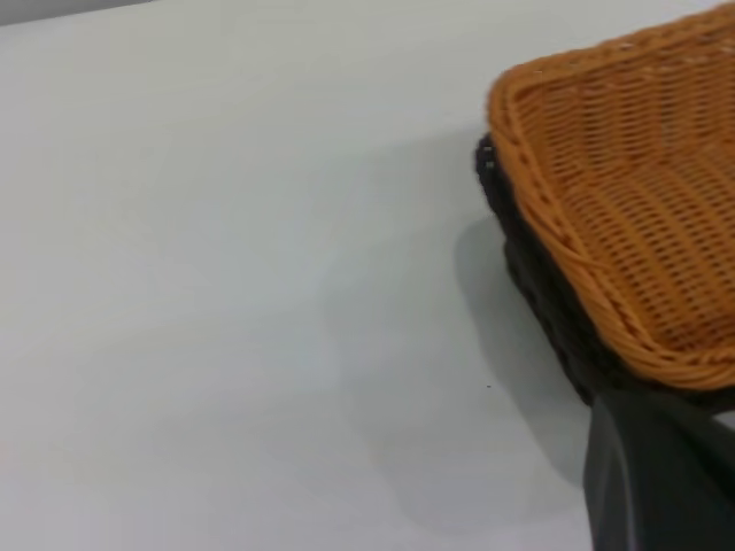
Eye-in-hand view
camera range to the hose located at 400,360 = Not found.
depth reading for the surface at 102,277 = 51.3 centimetres.
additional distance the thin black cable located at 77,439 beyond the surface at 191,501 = Not in the image.
pixel of the brown basket = 637,194
